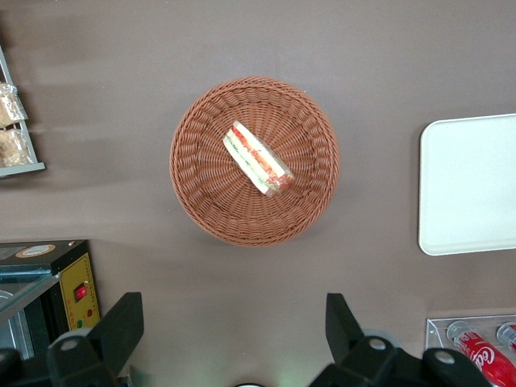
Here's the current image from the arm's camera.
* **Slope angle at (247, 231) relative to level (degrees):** 51°
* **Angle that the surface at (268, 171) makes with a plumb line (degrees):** 56°
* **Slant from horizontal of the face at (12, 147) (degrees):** 10°
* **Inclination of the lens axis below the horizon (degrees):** 78°
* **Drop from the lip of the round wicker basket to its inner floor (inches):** 1.8 inches
